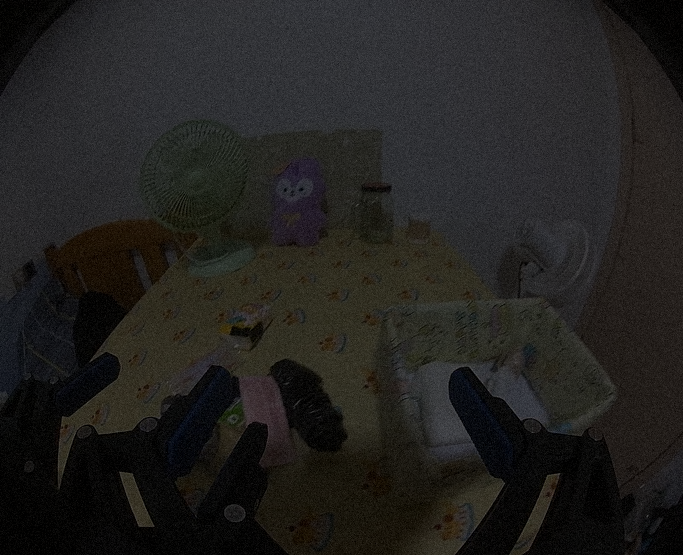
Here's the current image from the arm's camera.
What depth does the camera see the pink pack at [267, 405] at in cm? Roughly 22.7 cm.
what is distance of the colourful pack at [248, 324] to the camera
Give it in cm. 33.7 cm or so.
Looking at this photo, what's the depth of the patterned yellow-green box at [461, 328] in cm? I'd say 24.1 cm.
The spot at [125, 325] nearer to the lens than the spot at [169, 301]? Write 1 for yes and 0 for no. 1
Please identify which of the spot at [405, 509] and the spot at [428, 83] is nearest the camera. Going with the spot at [405, 509].
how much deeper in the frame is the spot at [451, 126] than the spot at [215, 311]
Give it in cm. The spot at [451, 126] is farther by 15.2 cm.
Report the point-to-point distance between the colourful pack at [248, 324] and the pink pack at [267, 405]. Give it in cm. approx 13.8 cm
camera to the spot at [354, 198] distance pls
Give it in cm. Somewhere near 67.6 cm.
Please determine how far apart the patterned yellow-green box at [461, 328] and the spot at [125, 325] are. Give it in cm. It comes to 53.5 cm.
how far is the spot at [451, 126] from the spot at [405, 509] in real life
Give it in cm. It's about 78.5 cm.
